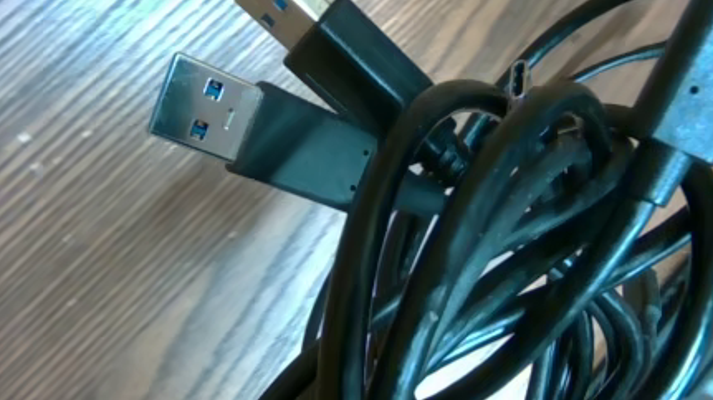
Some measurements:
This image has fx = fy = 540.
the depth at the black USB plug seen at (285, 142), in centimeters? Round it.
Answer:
8 cm from the camera.
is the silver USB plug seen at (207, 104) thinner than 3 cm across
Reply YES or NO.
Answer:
YES
